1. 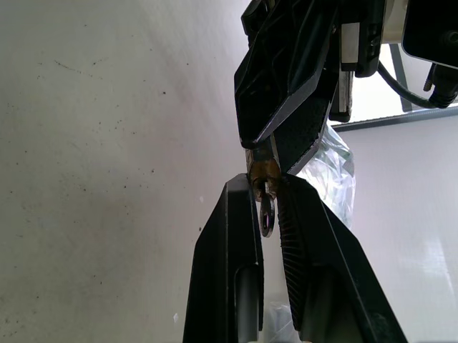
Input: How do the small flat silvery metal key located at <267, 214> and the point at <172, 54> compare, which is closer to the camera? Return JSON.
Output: {"estimate": "small flat silvery metal key located at <267, 214>"}
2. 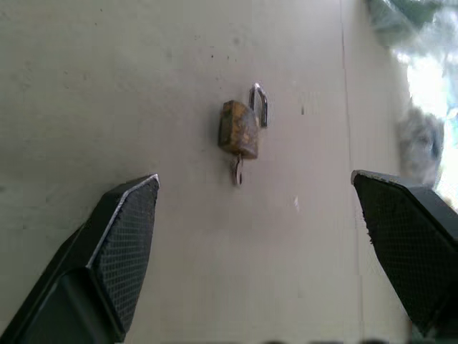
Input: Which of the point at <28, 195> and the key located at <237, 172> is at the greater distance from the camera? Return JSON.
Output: {"estimate": "key located at <237, 172>"}
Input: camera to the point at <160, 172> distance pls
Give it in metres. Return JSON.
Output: {"estimate_m": 0.115}
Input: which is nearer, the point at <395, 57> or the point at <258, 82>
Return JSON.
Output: {"estimate": "point at <258, 82>"}
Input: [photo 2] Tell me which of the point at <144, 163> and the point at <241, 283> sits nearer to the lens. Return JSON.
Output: {"estimate": "point at <144, 163>"}
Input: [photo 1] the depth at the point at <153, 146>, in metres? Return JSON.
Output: {"estimate_m": 0.210}
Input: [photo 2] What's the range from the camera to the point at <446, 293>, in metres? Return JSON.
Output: {"estimate_m": 0.062}
